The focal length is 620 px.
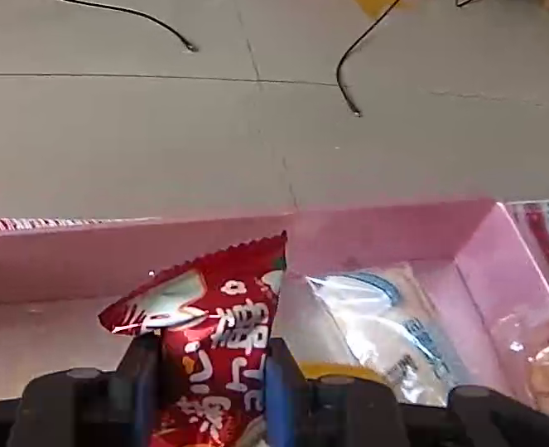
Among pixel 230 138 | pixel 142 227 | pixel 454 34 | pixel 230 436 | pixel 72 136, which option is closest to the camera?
pixel 230 436

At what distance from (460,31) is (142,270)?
3.449 feet

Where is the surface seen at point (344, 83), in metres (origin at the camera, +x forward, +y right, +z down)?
(0.915, 0.108, -0.210)

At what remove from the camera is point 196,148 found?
30.09 inches

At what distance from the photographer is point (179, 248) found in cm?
22.5

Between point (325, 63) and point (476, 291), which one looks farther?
point (325, 63)

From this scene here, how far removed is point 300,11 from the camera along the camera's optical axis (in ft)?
3.303

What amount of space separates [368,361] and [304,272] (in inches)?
1.87

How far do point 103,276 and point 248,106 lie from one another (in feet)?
2.078

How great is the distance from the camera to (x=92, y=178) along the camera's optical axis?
27.43 inches

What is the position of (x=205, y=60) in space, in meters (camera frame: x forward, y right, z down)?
(0.870, -0.098, -0.236)

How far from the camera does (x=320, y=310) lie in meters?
0.259

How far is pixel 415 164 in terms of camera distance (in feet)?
2.805

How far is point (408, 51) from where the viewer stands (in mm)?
1020

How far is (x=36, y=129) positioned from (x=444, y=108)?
2.033ft

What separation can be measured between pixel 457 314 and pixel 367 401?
19.4cm

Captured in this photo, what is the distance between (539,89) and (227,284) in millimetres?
1105

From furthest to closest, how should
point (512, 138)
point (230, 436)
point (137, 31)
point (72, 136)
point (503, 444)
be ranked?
point (512, 138), point (137, 31), point (72, 136), point (230, 436), point (503, 444)

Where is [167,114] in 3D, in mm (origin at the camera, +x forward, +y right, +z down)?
(786, -138, -141)

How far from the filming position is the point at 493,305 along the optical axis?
0.903ft

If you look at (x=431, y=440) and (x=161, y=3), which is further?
(x=161, y=3)

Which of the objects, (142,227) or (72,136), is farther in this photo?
(72,136)

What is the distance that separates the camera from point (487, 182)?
2.891ft
